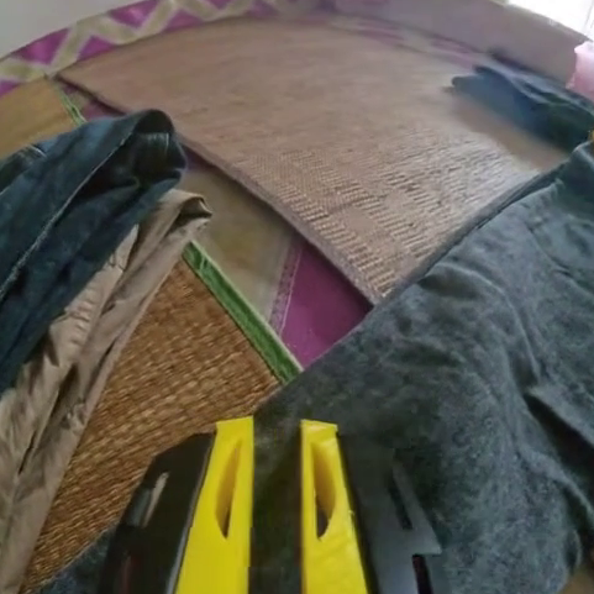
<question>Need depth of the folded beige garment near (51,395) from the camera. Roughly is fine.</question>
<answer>19 centimeters</answer>
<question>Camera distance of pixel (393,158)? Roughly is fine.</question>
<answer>45 centimeters</answer>
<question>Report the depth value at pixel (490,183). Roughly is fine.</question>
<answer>44 centimeters</answer>
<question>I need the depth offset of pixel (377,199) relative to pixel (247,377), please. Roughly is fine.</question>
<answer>16 centimeters</answer>
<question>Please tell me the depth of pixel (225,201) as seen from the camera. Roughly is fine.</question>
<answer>38 centimeters</answer>
